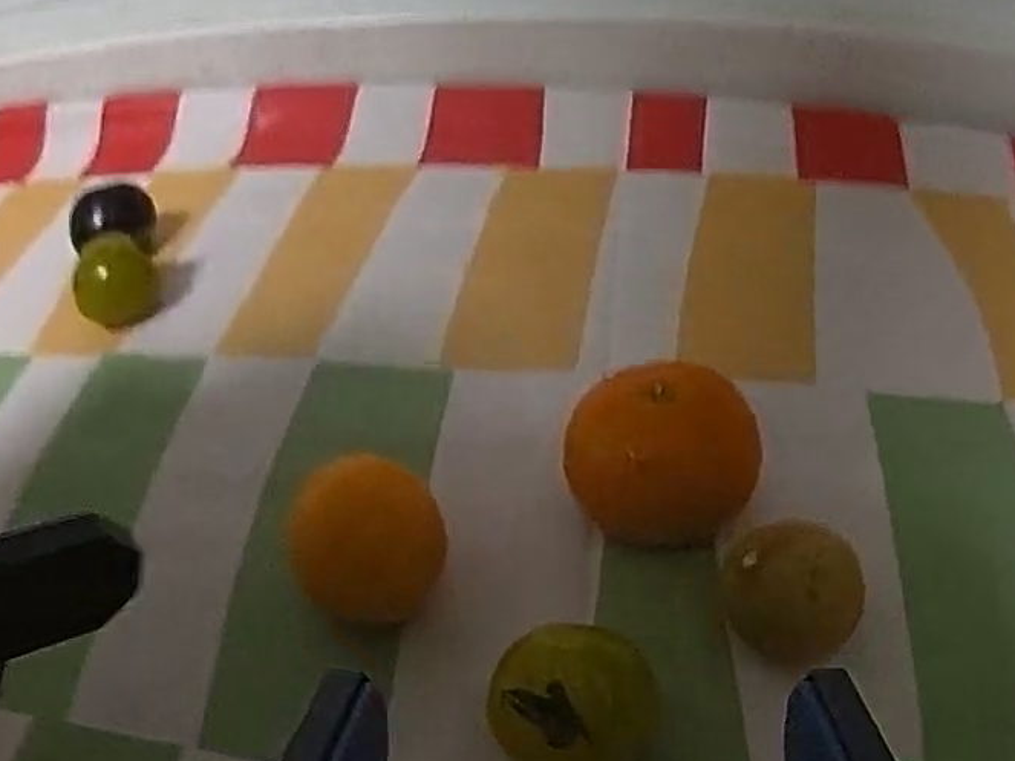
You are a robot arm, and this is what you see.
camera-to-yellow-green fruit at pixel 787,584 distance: 172 millimetres.
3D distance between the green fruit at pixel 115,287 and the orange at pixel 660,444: 173 millimetres.
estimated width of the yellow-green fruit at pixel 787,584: 29 millimetres.
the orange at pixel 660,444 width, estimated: 41 millimetres.
